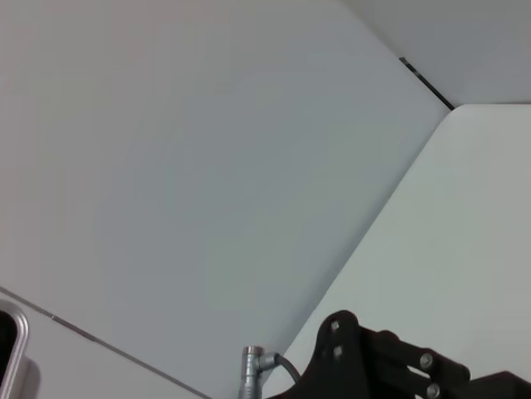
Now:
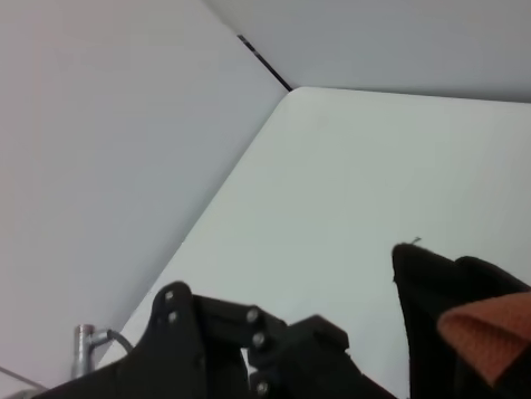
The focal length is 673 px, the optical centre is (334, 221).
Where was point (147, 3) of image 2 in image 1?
[311, 32]
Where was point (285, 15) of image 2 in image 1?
[446, 32]
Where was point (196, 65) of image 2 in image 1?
[357, 89]
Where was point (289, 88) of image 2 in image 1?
[451, 107]
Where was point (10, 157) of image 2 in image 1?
[188, 184]
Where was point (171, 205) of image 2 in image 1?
[333, 227]
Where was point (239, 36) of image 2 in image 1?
[400, 58]
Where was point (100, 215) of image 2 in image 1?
[267, 238]
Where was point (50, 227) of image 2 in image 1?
[223, 250]
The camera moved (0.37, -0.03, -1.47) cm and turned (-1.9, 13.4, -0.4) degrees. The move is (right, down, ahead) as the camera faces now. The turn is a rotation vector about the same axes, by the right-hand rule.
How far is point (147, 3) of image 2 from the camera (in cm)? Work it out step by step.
Same point in image 1: (311, 32)
Lens distortion: small
With the camera's turn undone = (311, 32) rotated by (1.9, -13.4, 0.4) degrees = (150, -1)
Disparity in y = -1 - 3 = -4 px, too small to triangulate
Depth ≈ 64.7 cm
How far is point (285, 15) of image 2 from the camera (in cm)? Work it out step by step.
Same point in image 1: (446, 32)
Lens distortion: small
With the camera's turn undone = (446, 32) rotated by (1.9, -13.4, 0.4) degrees = (289, 10)
Disparity in y = 10 - 15 = -5 px, too small to triangulate
Depth ≈ 64.1 cm
